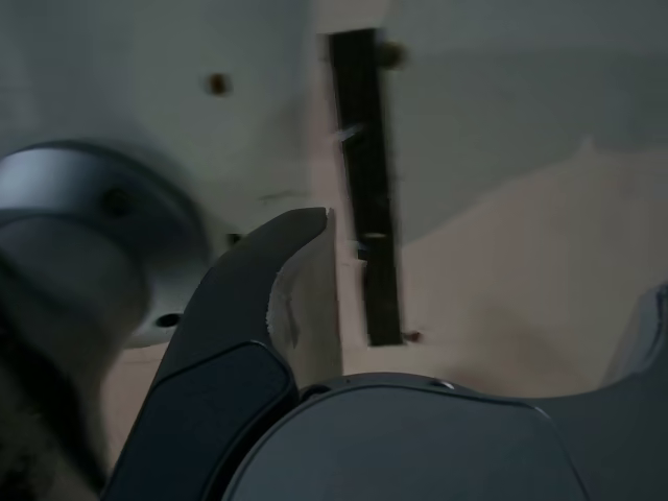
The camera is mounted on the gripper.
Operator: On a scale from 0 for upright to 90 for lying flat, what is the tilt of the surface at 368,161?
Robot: About 89°.
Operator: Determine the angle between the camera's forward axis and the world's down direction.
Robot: About 32°.
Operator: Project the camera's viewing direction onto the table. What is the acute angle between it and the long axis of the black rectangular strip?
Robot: About 12°.
